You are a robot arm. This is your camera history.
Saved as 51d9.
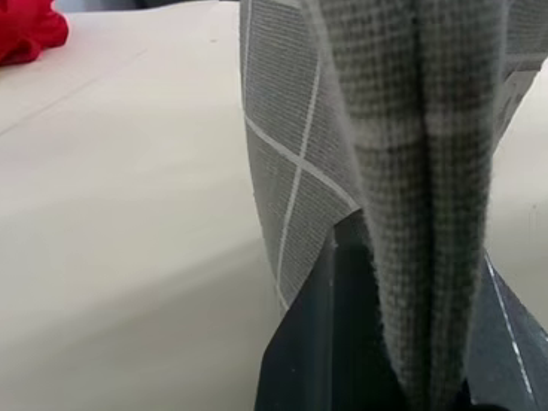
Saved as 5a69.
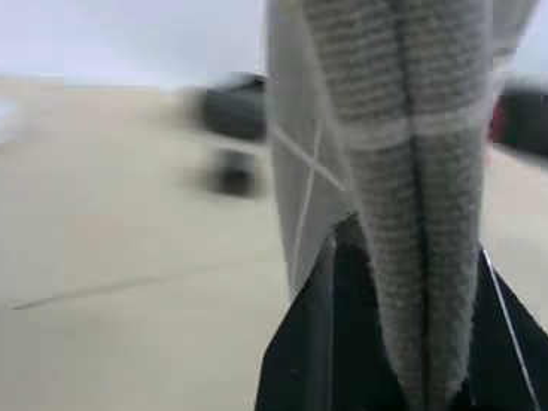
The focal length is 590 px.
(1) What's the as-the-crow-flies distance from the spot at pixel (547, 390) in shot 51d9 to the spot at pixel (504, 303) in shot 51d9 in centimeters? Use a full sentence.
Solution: Going straight from the spot at pixel (547, 390) in shot 51d9 to the spot at pixel (504, 303) in shot 51d9 covers 1.2 centimeters.
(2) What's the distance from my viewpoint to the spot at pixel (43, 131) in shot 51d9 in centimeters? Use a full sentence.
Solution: The z-distance from the camera to the spot at pixel (43, 131) in shot 51d9 is 39.0 centimeters.
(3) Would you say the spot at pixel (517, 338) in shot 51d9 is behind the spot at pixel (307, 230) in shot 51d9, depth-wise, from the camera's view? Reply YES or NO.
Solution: NO
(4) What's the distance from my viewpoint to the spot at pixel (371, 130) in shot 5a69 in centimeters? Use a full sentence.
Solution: The depth of the spot at pixel (371, 130) in shot 5a69 is 5.7 centimeters.
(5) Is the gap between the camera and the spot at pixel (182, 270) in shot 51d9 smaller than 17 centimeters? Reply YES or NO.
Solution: NO
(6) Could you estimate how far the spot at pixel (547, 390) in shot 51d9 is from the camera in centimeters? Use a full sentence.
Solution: The camera's distance to the spot at pixel (547, 390) in shot 51d9 comes out to 6.0 centimeters.
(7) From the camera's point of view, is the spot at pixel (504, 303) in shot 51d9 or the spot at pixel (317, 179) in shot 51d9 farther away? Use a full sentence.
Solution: Of the spot at pixel (317, 179) in shot 51d9 and the spot at pixel (504, 303) in shot 51d9, the more distant from the viewpoint is the spot at pixel (317, 179) in shot 51d9.
